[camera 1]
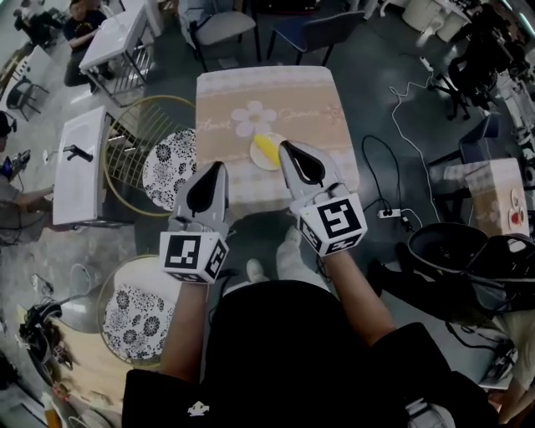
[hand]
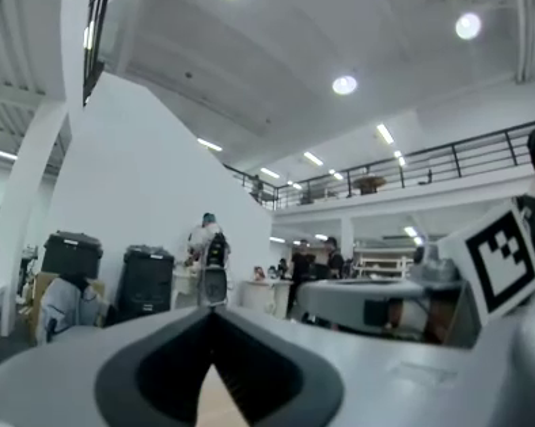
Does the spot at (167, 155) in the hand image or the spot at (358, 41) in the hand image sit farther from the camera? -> The spot at (358, 41) in the hand image
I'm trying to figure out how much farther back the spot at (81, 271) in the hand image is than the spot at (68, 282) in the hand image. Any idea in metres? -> 0.41 meters
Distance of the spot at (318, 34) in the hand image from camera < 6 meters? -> Yes
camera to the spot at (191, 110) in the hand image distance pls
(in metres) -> 6.12 meters
